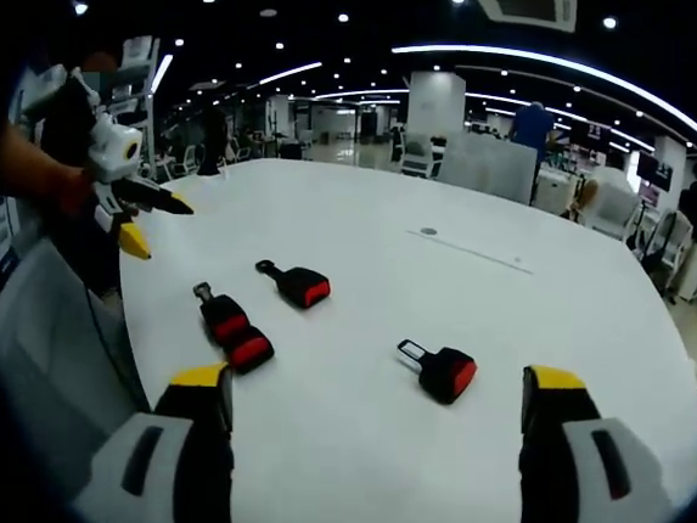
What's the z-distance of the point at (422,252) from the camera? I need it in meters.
0.488 m

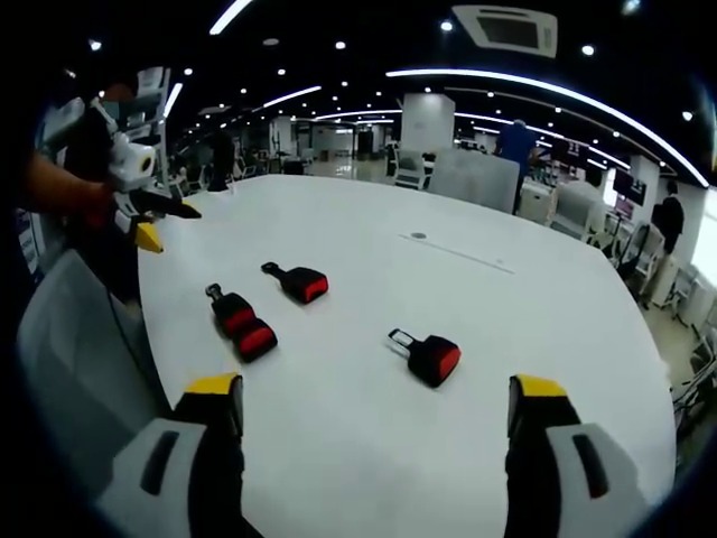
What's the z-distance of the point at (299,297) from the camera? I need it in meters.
0.342 m

